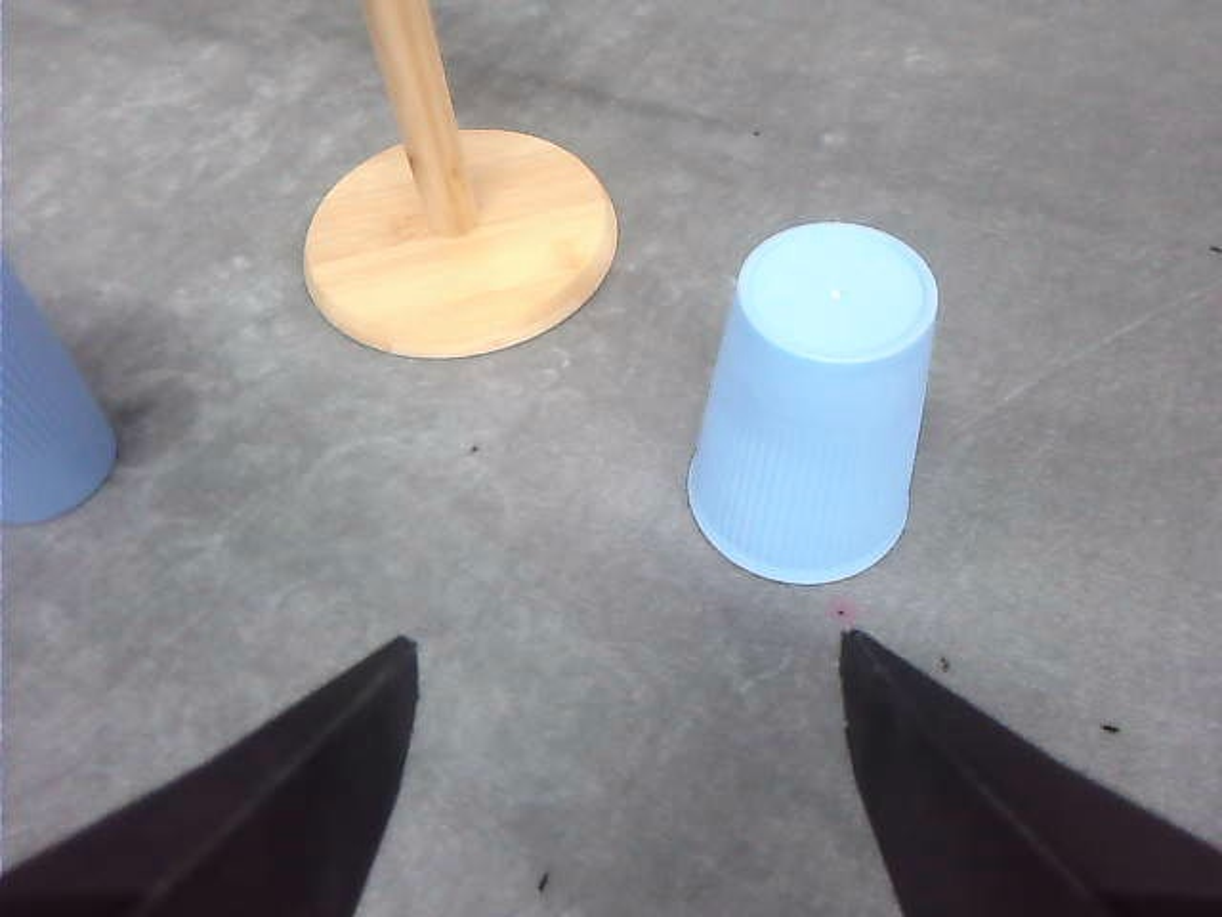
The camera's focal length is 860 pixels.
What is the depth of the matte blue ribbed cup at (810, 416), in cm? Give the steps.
Actual size ≈ 12.6 cm
Endpoints: (783, 581), (843, 223)
Apparent size = √((843 - 783)² + (581 - 223)²) = 363 px
Distance from the camera = focal length · actual size / apparent size = 860 · 12.6 / 363 = 29.9 cm
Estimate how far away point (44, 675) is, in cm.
30.8
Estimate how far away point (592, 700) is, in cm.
29.2
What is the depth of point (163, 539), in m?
0.338
